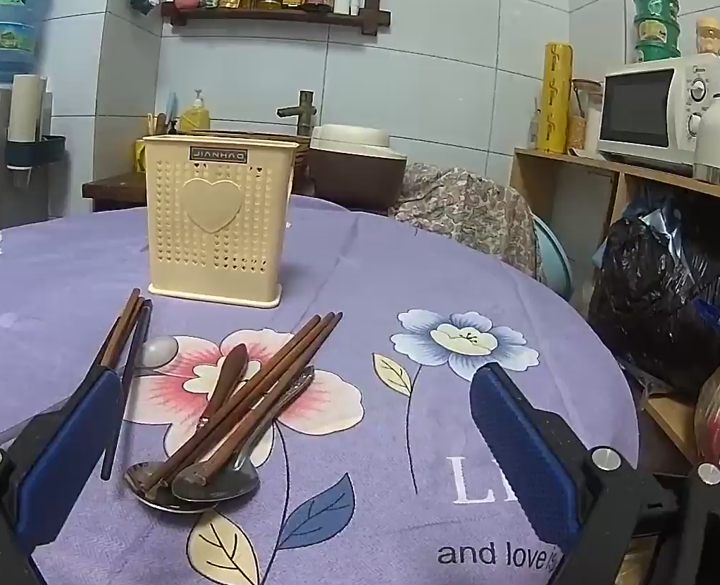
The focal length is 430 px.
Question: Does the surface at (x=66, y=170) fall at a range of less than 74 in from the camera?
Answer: Yes

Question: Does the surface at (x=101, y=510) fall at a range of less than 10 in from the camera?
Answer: Yes

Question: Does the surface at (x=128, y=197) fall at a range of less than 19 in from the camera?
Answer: No

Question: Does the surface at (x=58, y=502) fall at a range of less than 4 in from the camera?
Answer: Yes

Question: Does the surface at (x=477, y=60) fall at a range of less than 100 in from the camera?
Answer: Yes

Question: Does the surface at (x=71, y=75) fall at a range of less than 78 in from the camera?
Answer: Yes

